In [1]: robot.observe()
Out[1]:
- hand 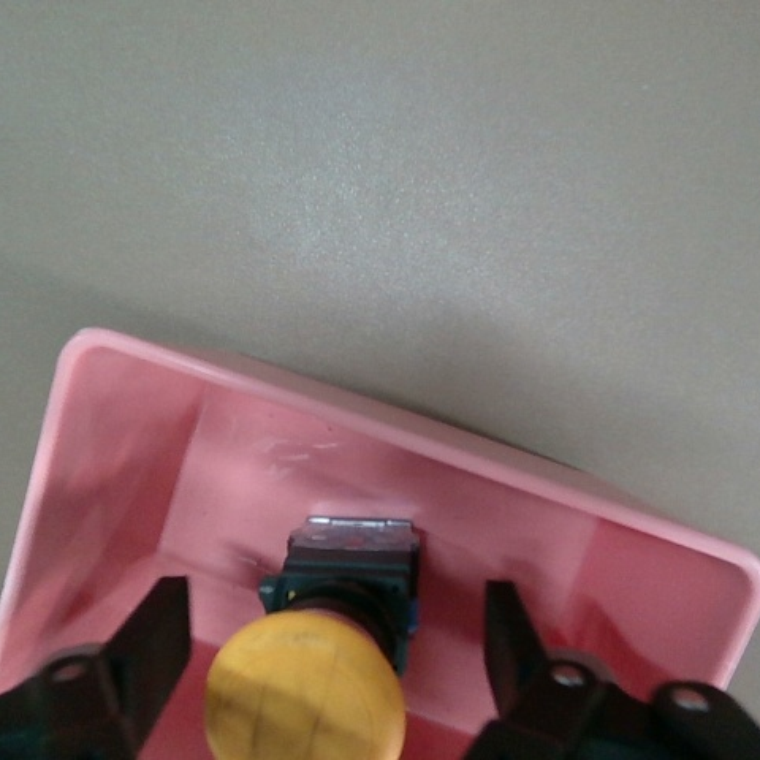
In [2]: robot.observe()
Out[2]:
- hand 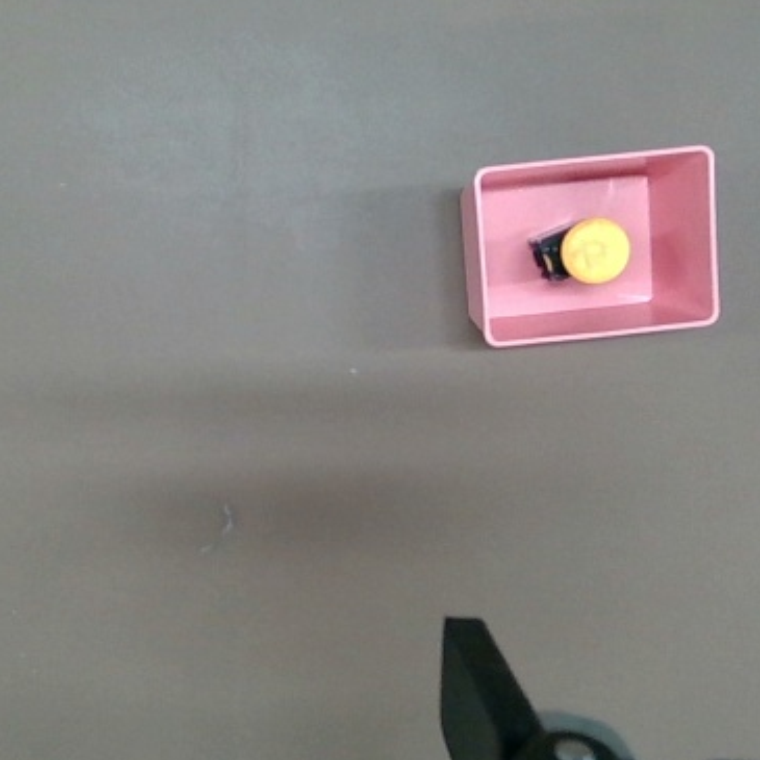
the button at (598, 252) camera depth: 18.6 inches
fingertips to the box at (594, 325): 8.7 inches right; 1.2 inches up; 13.7 inches forward
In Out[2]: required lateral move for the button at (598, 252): right
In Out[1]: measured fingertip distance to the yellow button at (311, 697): 2.1 inches
